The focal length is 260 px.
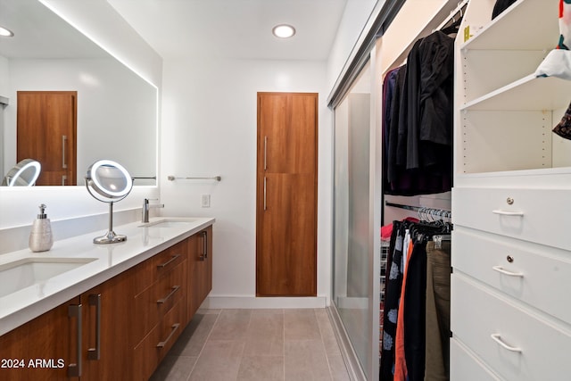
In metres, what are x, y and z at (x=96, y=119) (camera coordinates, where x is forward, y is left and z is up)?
(1.79, 1.30, 0.49)

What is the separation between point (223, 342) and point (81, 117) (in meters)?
1.90

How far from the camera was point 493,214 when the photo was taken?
0.72m

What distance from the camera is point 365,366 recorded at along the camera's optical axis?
1.52 meters

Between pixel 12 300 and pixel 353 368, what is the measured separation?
68.8 inches

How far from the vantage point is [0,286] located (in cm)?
100

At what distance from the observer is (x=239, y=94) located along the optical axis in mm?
2682

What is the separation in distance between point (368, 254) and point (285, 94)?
1.86 meters

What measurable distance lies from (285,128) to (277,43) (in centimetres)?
77

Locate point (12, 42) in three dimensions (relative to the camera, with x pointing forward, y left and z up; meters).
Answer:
(1.24, 1.30, 0.71)

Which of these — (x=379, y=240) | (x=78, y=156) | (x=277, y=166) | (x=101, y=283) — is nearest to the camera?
(x=101, y=283)

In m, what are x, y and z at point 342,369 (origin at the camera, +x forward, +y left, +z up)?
(1.77, -0.39, -1.22)

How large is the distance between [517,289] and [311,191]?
209cm

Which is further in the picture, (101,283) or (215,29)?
(215,29)

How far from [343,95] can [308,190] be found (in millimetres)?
980

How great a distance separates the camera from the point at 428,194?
1422mm

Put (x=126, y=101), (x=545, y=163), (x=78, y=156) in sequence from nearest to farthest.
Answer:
(x=545, y=163), (x=78, y=156), (x=126, y=101)

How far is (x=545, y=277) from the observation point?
56cm

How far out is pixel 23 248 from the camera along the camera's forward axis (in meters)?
1.29

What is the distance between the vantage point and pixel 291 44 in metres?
2.38

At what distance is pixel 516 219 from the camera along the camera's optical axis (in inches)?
25.3

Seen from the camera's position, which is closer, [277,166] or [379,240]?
[379,240]

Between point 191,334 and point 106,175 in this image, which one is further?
point 191,334
